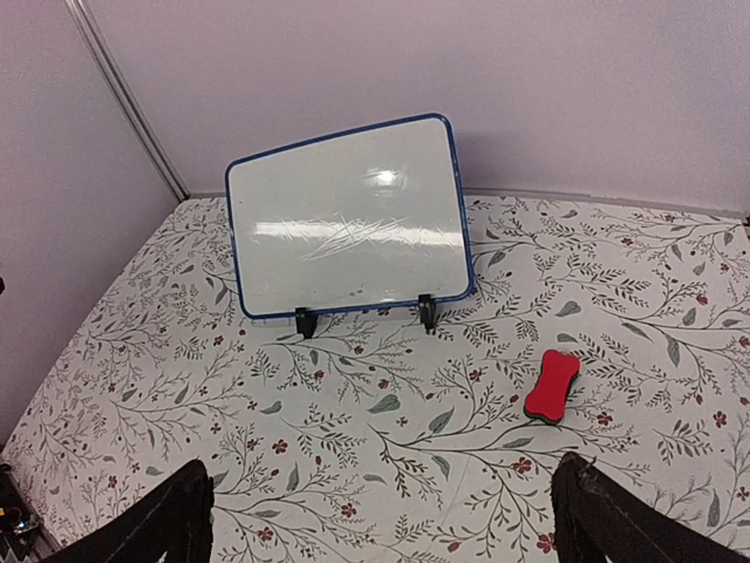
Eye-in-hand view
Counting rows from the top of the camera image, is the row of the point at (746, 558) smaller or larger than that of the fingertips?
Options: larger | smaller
larger
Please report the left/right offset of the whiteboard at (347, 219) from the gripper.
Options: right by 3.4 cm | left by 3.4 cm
left by 3.4 cm
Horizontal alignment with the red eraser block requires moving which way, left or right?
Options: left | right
right
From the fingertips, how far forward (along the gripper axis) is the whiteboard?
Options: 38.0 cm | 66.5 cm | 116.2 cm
38.0 cm
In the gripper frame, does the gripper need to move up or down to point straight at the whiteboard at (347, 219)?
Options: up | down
down
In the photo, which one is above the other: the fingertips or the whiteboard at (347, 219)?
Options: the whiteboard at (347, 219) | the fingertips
the whiteboard at (347, 219)
